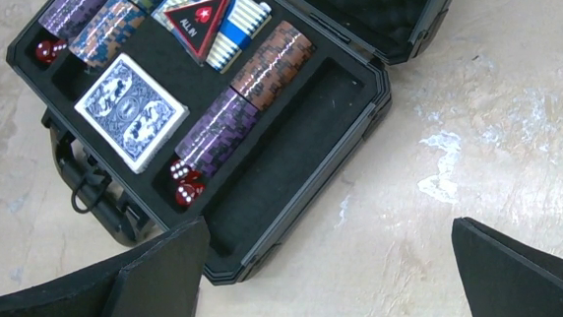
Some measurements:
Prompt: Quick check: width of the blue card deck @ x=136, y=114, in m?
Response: approximately 0.065 m

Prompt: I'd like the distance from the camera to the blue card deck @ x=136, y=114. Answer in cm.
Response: approximately 36.1 cm

